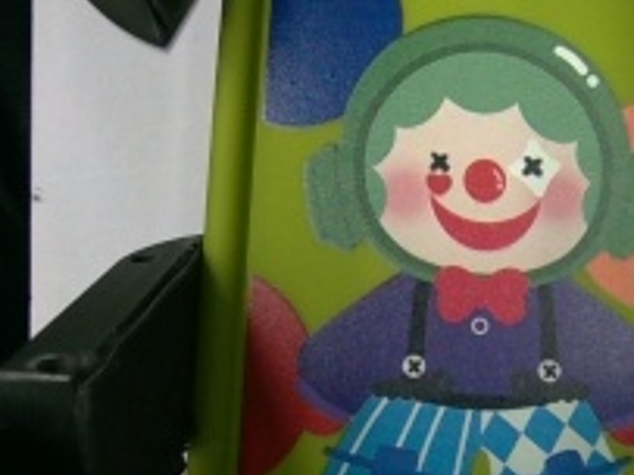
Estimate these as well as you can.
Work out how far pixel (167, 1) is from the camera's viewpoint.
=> About 10.0 cm
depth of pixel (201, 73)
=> About 18.2 cm
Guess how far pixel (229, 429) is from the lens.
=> About 8.0 cm
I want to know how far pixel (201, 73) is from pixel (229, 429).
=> About 12.3 cm
